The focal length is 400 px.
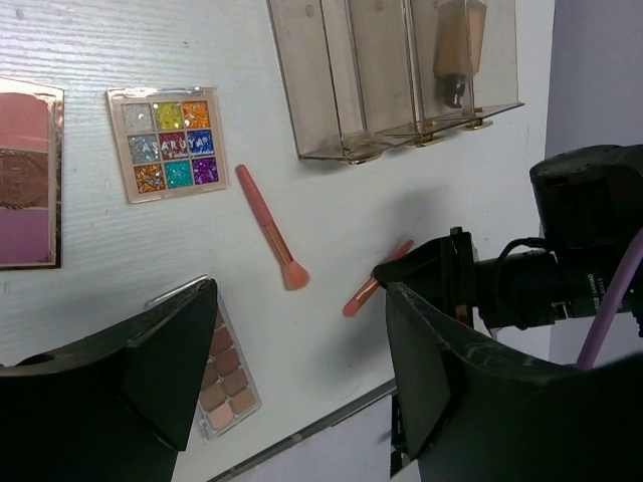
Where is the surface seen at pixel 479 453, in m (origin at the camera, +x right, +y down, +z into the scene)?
(0.029, 0.036, 0.067)

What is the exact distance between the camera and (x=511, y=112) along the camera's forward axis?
50.7 centimetres

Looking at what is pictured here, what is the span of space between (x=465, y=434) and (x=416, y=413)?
35mm

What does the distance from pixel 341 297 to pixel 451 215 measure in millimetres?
182

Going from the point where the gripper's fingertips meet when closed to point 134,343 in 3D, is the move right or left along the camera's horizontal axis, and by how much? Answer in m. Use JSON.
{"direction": "left", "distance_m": 0.034}

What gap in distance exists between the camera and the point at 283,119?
1.034 feet

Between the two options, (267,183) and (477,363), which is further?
(267,183)

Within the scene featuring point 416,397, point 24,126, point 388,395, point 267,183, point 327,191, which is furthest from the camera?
point 388,395

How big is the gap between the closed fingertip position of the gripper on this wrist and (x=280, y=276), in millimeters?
192

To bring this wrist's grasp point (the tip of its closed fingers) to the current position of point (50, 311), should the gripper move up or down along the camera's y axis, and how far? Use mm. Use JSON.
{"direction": "down", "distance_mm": 25}

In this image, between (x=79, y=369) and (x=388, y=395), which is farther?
(x=388, y=395)

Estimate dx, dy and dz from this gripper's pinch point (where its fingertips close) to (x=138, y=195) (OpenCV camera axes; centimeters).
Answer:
(-11.1, -4.9, 11.0)

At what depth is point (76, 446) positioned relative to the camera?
6.5cm

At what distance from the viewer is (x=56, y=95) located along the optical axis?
22.4 cm

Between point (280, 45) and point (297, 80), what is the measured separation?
29 mm

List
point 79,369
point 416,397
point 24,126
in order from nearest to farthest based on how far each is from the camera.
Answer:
point 79,369 < point 416,397 < point 24,126

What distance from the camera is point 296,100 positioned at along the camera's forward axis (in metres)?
0.32

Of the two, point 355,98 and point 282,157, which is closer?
point 282,157

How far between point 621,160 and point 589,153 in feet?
0.08

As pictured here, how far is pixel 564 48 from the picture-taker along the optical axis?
1.866 ft

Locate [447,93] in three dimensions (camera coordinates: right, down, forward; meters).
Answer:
(0.137, -0.155, 0.403)

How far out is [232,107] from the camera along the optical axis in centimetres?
28.9

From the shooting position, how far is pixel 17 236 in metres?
0.22

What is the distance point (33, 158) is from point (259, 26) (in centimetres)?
17.7

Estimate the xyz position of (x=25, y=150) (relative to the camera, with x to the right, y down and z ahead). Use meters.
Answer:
(-0.161, -0.053, 0.217)

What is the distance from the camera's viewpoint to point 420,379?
0.10 m

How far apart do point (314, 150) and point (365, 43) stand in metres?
0.11
